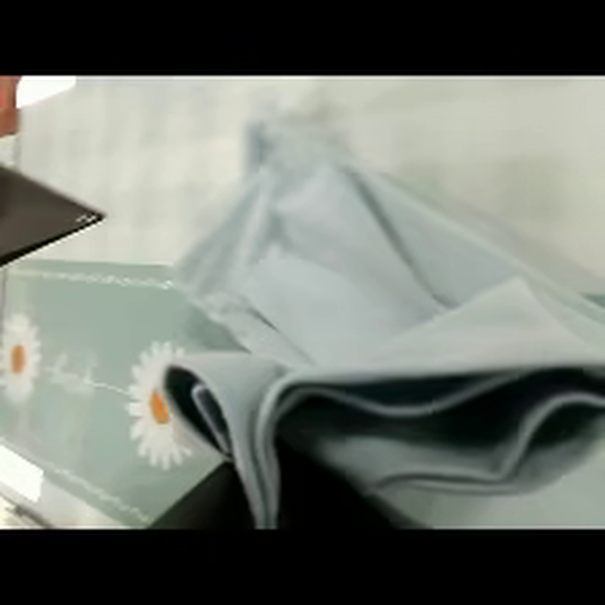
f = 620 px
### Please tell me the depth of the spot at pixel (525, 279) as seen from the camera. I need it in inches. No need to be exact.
The spot at pixel (525, 279) sits 14 in from the camera.

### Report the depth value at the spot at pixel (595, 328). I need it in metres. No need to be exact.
The spot at pixel (595, 328) lies at roughly 0.34 m from the camera.

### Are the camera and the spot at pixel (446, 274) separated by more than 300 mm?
Yes

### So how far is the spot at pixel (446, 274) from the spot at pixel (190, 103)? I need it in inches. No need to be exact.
distance from the spot at pixel (446, 274) to the spot at pixel (190, 103) is roughly 14 in

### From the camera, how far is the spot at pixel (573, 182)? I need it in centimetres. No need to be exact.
Looking through the camera, the spot at pixel (573, 182) is about 36 cm away.

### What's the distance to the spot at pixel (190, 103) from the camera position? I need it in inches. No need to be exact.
Relative to the camera, the spot at pixel (190, 103) sits at a depth of 25 in.

